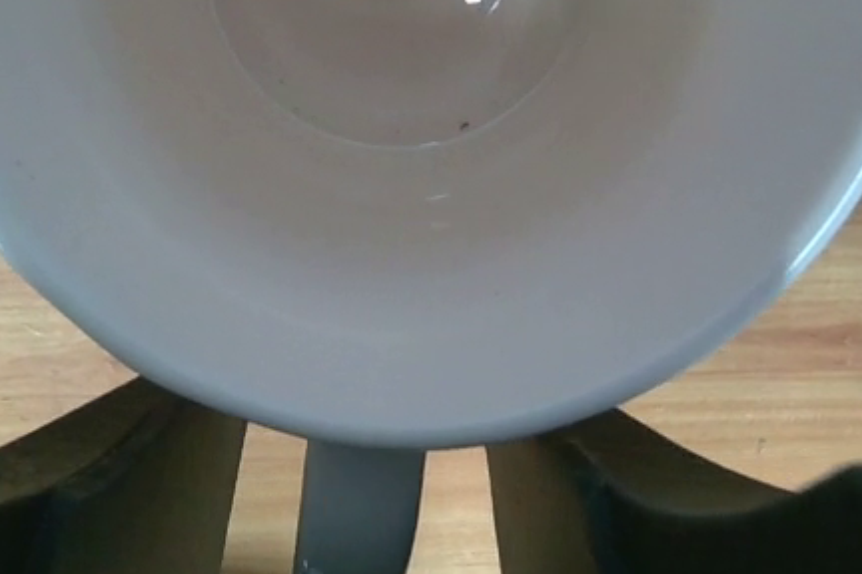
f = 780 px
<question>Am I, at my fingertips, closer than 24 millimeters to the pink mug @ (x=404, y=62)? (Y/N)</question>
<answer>N.</answer>
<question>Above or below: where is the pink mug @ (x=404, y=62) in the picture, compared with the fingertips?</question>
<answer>Above.</answer>
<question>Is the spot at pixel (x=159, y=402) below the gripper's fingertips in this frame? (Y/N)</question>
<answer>Y.</answer>
